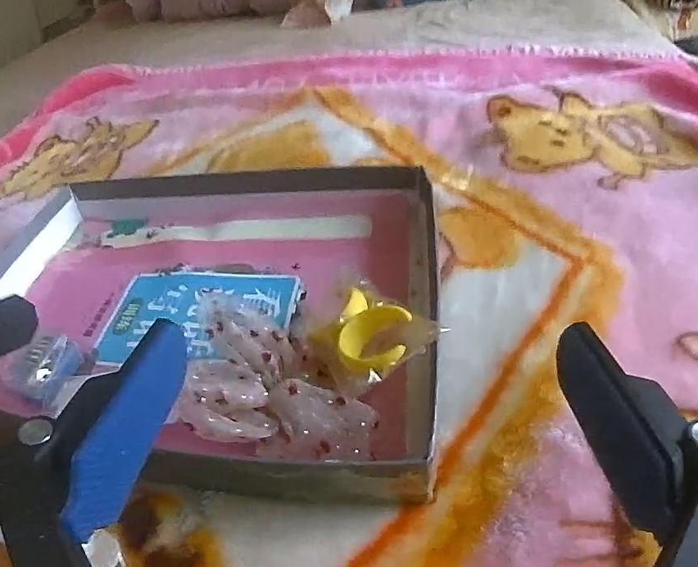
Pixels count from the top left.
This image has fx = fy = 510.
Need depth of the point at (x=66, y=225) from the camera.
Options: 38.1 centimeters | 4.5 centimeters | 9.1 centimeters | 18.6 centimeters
38.1 centimeters
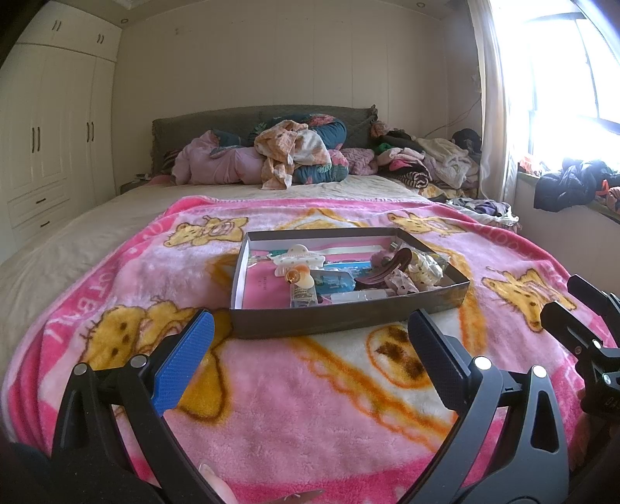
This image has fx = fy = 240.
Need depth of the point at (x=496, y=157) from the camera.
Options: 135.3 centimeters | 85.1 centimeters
135.3 centimeters
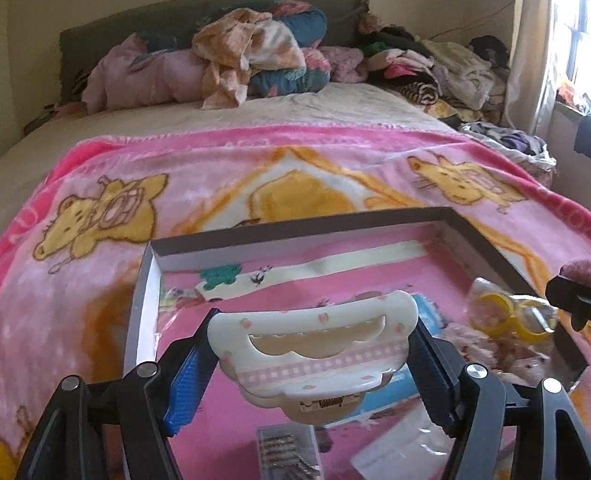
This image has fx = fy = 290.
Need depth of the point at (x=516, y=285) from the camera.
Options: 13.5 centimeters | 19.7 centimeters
19.7 centimeters
